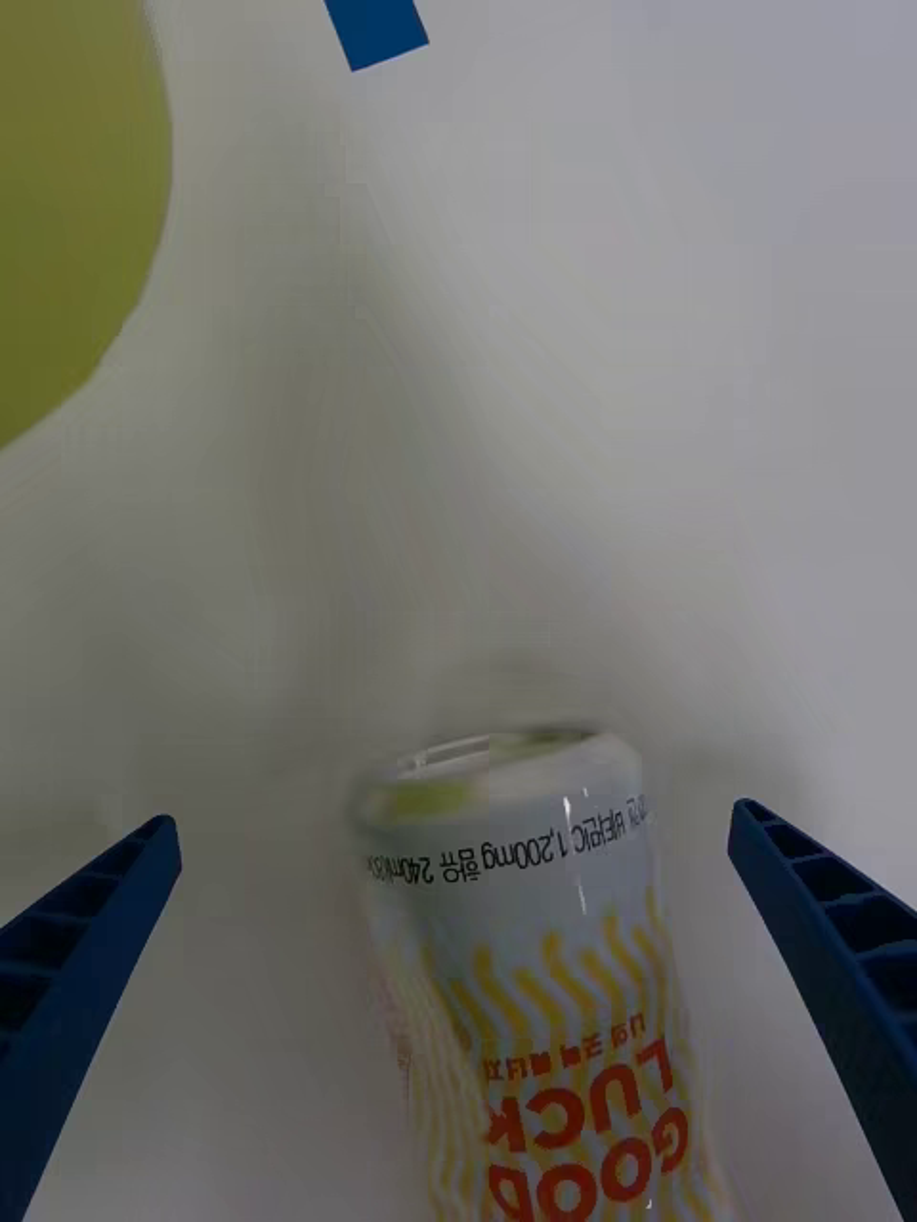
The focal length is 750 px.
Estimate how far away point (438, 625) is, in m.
0.161
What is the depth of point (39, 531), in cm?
16.3
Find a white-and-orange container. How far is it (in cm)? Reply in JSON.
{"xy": [526, 953], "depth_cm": 10.5}
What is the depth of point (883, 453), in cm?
16.3
